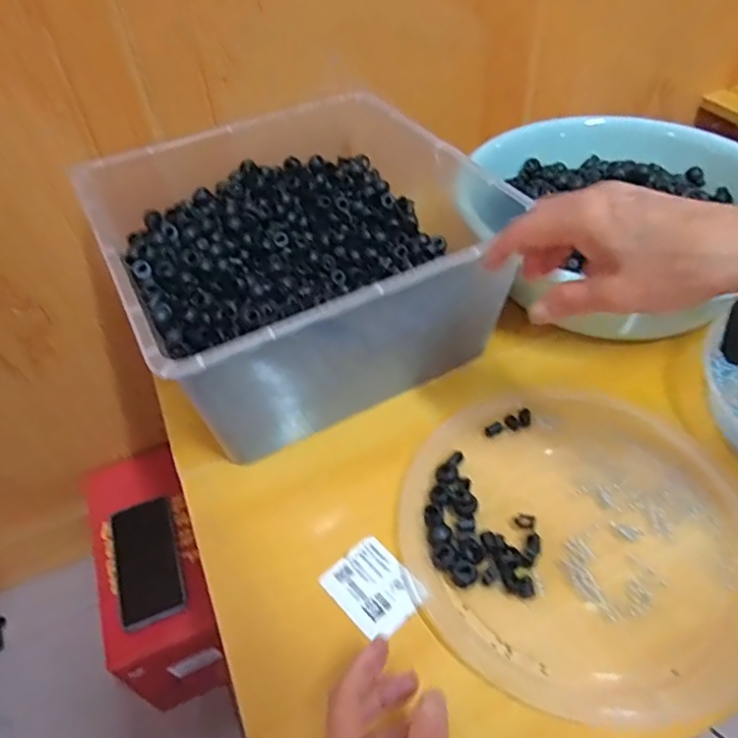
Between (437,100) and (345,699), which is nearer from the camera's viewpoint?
(345,699)

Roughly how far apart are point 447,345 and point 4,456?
0.617 m

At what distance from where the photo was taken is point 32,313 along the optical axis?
0.623 meters

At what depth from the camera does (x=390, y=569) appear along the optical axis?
0.392m

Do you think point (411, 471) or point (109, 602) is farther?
point (109, 602)

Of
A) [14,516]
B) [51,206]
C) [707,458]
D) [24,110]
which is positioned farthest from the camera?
[14,516]

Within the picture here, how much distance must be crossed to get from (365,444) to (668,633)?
24.1 centimetres

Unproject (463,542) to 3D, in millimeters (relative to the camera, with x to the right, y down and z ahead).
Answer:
(64, 118, 392)

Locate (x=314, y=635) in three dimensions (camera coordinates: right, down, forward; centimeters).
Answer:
(-3.5, 17.1, 37.1)

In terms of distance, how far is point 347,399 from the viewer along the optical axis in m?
0.487

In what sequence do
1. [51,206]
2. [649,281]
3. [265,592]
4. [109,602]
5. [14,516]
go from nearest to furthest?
[649,281] → [265,592] → [51,206] → [109,602] → [14,516]

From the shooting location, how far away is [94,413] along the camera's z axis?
74.9 centimetres

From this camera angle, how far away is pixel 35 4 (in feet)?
1.518

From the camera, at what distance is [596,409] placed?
46.7 centimetres

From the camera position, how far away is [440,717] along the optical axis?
0.277 metres

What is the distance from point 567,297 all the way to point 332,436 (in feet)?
0.757

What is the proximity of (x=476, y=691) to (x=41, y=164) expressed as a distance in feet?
1.866

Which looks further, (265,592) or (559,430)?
(559,430)

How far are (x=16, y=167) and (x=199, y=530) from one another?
390 mm

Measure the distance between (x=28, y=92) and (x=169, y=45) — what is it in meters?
0.128

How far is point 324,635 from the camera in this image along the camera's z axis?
1.220ft

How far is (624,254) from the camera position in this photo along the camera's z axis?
10.95 inches

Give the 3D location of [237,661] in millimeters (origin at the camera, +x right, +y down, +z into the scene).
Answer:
(-80, 179, 352)
